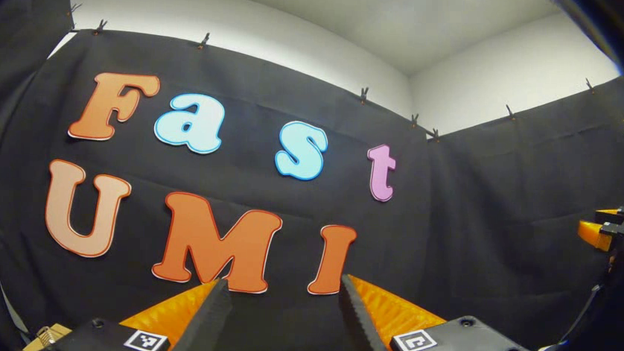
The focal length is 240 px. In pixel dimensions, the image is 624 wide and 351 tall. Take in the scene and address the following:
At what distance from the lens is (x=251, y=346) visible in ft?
1.650

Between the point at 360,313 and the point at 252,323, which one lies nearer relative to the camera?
the point at 360,313

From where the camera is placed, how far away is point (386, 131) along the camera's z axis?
1.175 m

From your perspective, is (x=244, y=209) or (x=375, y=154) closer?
(x=244, y=209)

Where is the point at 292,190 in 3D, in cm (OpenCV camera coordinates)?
(-6.4, 5.6, 76.6)

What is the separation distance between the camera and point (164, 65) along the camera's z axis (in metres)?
0.658

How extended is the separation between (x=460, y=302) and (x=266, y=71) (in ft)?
4.638

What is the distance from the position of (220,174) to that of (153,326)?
0.626m

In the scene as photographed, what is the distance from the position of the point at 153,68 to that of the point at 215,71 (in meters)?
0.247

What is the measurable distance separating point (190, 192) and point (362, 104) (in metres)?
0.937

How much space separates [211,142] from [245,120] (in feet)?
0.521

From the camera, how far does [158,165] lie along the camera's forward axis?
1.855 ft

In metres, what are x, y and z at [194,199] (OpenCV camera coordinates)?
(-0.324, 0.077, 0.593)

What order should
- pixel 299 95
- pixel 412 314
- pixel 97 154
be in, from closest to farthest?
pixel 412 314 < pixel 97 154 < pixel 299 95

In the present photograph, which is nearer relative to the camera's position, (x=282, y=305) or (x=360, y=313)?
(x=360, y=313)

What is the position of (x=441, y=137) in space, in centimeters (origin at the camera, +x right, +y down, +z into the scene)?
(87.4, -28.2, 139.5)

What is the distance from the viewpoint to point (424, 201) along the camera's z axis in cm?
118.4

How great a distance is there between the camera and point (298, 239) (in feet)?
2.371

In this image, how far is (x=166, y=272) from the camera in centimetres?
48.9

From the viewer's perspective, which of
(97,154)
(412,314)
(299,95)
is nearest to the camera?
(412,314)

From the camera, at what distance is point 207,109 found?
686mm

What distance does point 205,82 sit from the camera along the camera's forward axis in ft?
2.384

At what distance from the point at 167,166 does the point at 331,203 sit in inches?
22.25
